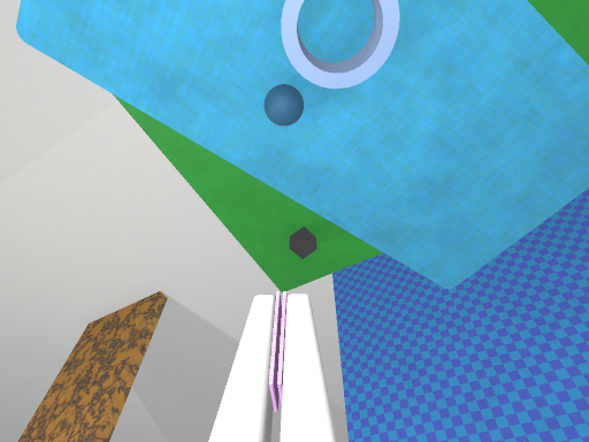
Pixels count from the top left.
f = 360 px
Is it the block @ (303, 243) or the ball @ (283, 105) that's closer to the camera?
The ball sits closer.
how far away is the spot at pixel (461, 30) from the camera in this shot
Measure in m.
Roughly 0.357 m from the viewpoint.
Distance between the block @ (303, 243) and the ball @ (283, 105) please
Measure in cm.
approx 19.4 cm
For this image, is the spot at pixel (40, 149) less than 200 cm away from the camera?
Yes
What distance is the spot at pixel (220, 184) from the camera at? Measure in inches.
18.3 in.
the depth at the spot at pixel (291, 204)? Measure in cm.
Around 48.0 cm.
